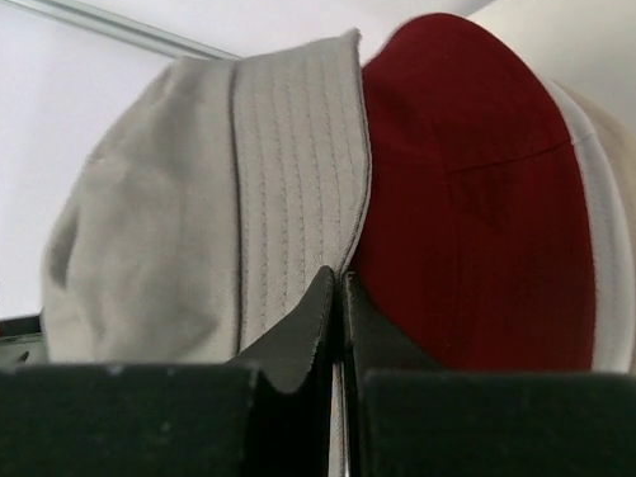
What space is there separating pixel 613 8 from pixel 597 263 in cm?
28.1

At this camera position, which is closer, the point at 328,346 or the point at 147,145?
the point at 328,346

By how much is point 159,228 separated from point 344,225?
6.3 centimetres

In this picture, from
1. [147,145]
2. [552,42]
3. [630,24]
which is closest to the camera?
[147,145]

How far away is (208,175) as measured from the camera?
16.6 centimetres

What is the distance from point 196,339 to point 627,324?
147mm

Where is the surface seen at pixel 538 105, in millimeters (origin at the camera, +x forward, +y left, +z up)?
(182, -84, 51)

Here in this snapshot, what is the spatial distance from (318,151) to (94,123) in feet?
2.31

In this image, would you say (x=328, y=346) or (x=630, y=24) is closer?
(x=328, y=346)

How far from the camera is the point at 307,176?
15.7 centimetres

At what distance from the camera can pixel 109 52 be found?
76.2 centimetres

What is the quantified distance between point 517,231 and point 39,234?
742 millimetres

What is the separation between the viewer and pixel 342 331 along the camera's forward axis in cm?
9.6

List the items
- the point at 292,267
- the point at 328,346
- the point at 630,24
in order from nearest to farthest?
the point at 328,346, the point at 292,267, the point at 630,24

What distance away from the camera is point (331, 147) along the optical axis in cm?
15.7

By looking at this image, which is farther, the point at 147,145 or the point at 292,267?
the point at 147,145

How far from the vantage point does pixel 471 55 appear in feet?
0.65

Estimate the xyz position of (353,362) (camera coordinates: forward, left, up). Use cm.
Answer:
(8.1, -0.6, -2.0)

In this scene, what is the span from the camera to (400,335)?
3.70 inches

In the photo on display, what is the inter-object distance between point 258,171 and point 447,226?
65 millimetres

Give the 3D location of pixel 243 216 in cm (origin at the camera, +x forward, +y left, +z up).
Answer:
(16.0, 2.4, 0.7)

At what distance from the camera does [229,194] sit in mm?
162

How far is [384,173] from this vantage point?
16.0cm
